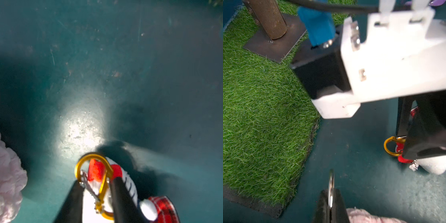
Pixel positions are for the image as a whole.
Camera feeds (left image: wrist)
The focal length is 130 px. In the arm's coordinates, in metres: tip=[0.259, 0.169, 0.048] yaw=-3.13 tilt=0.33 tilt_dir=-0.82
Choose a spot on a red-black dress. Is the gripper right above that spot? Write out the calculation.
Red-black dress: at (165, 216)
Going straight down, the gripper lands at: (96, 182)
Error right in the picture ≈ 0.056 m
Error up in the picture ≈ -0.031 m
Picture right, in the arm's axes = (cos(yaw), sin(yaw)) = (cos(-3.13), sin(-3.13)) = (-1.000, -0.012)
Picture up, in the arm's axes = (-sin(yaw), cos(yaw)) = (0.012, -1.000)
Move = error right × picture right + error up × picture up = 0.056 × (-1.000, -0.012) + (-0.031) × (0.012, -1.000) = (-0.056, 0.030) m
New position = tip + move = (0.259, 0.169) + (-0.056, 0.030) = (0.203, 0.199) m
Length of the move = √((-0.056)² + 0.030²) = 0.064 m
Lined up (within 0.02 m)? 0.064 ≥ 0.02, so no
